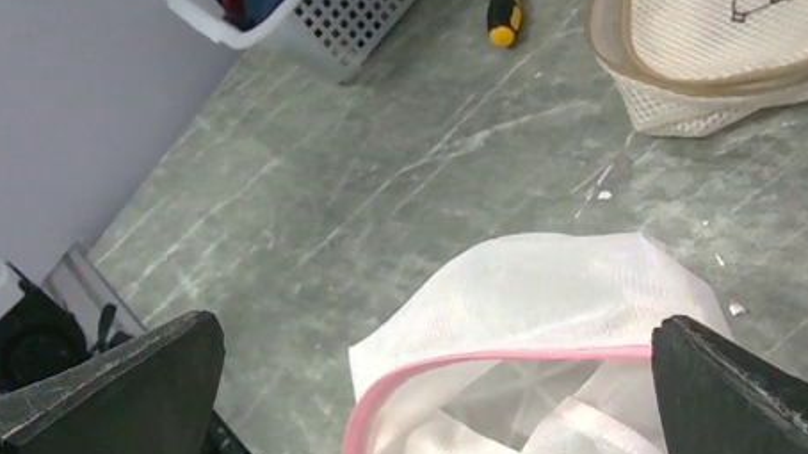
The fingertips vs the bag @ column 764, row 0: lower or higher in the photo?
lower
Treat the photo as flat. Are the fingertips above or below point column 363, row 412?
above
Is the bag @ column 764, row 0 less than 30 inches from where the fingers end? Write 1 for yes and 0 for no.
1
